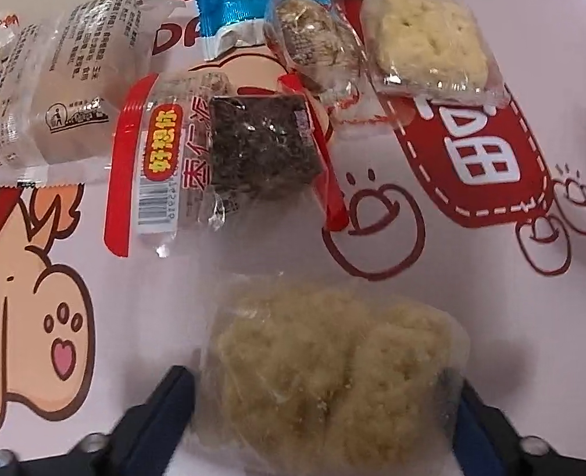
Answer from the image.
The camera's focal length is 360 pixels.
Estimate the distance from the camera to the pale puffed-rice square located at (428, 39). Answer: 5.9 in, roughly.
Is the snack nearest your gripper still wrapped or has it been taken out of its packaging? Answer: It is still wrapped in clear plastic.
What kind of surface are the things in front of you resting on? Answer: They are on a pale pinkish surface with cartoon animal drawings.
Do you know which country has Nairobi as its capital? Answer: Kenya
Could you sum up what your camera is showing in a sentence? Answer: Several wrapped snacks, some pale and one dark brown, lie on a surface printed with cartoon animals, with dark gripper fingers at the bottom edge.
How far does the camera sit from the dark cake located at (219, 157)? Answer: 4.9 in.
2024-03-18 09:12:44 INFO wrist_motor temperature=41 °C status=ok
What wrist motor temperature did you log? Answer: 41 °C
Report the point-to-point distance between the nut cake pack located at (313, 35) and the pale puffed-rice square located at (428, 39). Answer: Straight line: 2.3 in.
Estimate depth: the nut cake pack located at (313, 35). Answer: About 5.7 in.
